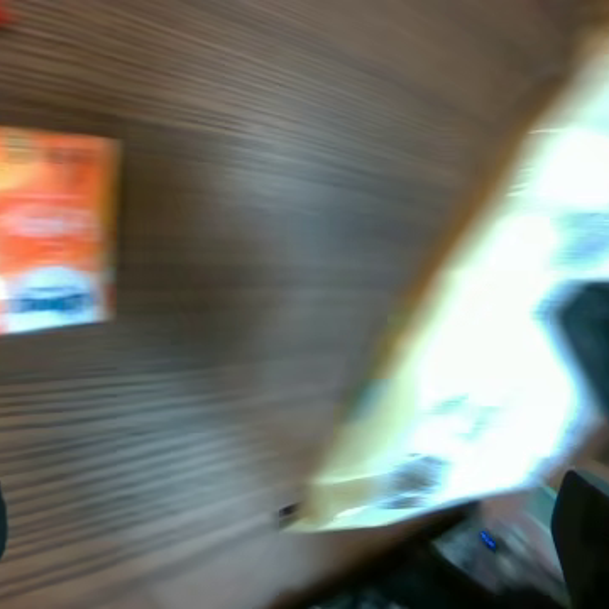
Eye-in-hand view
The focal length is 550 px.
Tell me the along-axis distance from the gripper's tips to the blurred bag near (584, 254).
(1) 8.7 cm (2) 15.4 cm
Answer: 1
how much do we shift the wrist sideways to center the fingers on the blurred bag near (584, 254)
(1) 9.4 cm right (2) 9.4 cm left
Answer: 1
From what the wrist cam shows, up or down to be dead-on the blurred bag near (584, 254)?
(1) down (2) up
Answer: 2
